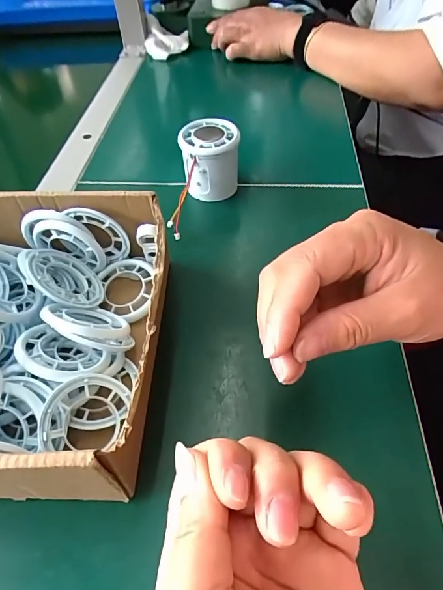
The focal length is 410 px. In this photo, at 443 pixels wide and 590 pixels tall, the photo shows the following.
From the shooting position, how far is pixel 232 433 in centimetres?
25.7

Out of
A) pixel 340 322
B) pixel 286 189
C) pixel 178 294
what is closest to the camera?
pixel 340 322

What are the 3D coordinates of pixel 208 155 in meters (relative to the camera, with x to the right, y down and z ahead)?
(-0.011, -0.124, 0.366)

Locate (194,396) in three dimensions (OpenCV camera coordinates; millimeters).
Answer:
(-18, 66, 271)

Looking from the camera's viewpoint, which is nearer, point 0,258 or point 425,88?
point 0,258

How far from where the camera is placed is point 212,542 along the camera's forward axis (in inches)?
5.49

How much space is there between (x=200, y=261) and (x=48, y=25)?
65.9 cm

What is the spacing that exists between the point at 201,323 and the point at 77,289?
10.0cm

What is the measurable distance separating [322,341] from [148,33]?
68.8 cm

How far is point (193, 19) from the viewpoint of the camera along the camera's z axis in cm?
65.9

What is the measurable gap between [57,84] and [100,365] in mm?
1566

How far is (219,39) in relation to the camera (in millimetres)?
629

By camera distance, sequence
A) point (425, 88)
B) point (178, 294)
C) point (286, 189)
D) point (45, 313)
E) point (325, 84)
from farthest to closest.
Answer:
point (325, 84), point (425, 88), point (286, 189), point (178, 294), point (45, 313)

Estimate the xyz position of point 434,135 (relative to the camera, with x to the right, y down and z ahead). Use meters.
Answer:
(0.339, -0.255, 0.657)

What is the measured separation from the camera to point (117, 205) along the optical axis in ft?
0.995

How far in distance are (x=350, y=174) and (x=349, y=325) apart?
647 mm

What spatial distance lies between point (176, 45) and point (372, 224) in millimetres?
630

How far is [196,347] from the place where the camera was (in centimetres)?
30.2

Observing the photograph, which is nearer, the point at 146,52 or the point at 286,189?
the point at 286,189

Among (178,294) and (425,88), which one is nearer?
(178,294)

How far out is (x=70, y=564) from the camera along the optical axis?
0.699ft

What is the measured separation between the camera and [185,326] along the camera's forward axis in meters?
0.316

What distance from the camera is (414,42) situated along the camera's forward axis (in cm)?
50.7
